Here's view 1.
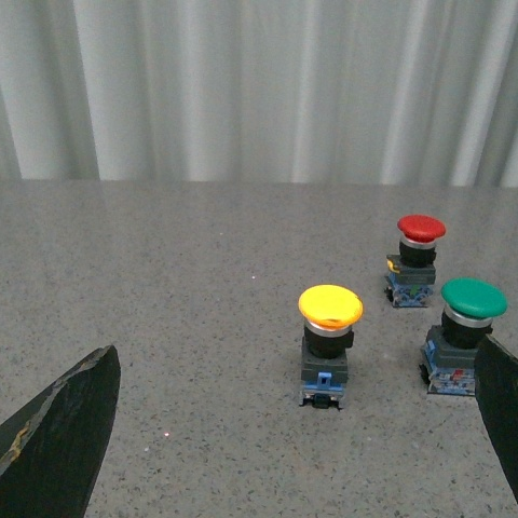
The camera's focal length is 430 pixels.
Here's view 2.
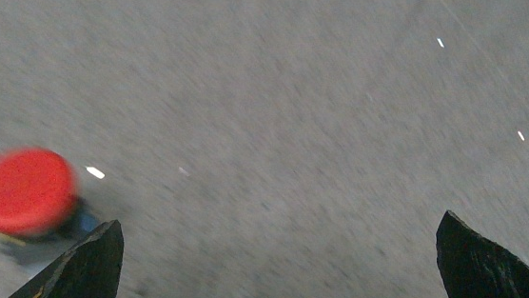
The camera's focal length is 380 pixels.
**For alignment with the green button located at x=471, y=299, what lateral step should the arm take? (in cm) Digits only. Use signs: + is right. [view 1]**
12.7

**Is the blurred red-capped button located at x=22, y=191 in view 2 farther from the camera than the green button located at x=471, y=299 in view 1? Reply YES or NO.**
NO

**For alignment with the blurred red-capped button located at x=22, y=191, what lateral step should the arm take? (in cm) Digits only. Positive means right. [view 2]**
-9.3

